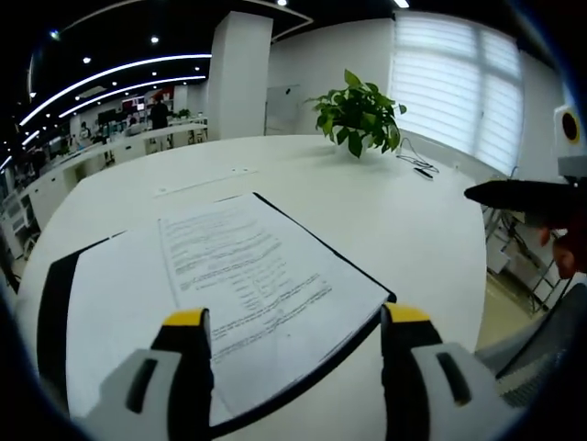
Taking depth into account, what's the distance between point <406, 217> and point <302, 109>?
296.1 centimetres.
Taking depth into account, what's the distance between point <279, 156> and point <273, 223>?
44.5 centimetres.
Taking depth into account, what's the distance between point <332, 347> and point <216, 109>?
289.7 centimetres.
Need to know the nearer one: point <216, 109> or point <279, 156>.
Point <279, 156>.
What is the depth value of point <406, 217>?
35.4 centimetres.
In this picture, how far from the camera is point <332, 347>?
12.9 centimetres.
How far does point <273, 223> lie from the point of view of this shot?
27.6 centimetres.
